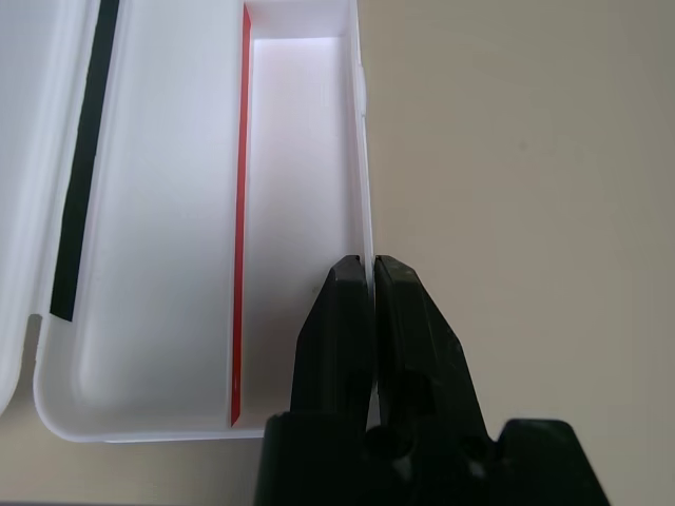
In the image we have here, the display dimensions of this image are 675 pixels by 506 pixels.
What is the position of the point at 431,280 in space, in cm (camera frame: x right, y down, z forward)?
(2.7, 0.8, 12.2)

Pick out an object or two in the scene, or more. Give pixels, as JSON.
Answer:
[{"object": "tray", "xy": [159, 211]}]

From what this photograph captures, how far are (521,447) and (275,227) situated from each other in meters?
0.085

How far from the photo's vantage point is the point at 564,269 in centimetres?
12.6

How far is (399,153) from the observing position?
13.5cm

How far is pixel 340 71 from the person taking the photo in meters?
0.139

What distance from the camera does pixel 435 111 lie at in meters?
0.141

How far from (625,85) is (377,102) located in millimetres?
90

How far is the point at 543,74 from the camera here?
147mm

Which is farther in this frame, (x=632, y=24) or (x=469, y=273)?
(x=632, y=24)

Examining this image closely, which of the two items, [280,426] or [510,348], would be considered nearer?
[280,426]

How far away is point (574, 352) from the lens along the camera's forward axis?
0.118m

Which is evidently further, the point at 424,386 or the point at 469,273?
the point at 469,273

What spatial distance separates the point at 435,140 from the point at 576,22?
0.079m

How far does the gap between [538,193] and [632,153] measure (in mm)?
38

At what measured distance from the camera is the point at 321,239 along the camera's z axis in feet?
0.401

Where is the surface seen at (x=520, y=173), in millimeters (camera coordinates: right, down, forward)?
(59, -26, 134)

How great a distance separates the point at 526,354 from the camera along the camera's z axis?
11.8cm
